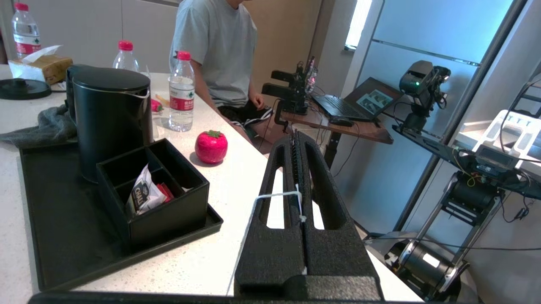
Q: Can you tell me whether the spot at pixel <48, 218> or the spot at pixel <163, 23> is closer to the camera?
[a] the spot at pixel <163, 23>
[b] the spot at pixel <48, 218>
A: b
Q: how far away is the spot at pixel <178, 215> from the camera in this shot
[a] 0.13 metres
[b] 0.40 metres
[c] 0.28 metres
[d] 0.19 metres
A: b
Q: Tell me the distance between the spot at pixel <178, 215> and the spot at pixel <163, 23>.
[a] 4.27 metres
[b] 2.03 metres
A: b
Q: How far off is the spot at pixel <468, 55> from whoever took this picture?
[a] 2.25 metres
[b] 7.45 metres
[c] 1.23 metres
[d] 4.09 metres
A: c
